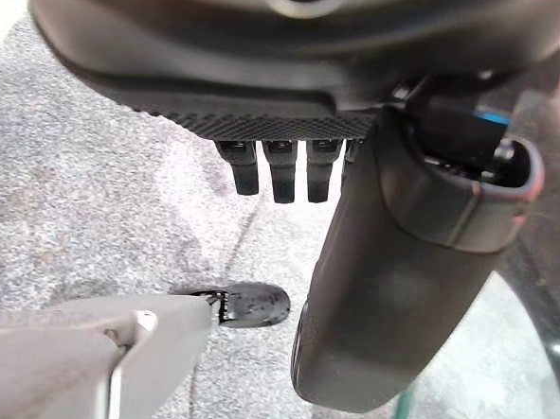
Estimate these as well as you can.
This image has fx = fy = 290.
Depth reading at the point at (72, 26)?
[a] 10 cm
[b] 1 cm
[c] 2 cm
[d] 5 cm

[d]

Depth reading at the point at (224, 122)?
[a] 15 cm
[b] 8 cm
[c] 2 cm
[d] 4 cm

[b]

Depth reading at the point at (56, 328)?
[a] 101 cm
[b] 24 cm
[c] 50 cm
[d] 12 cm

[d]

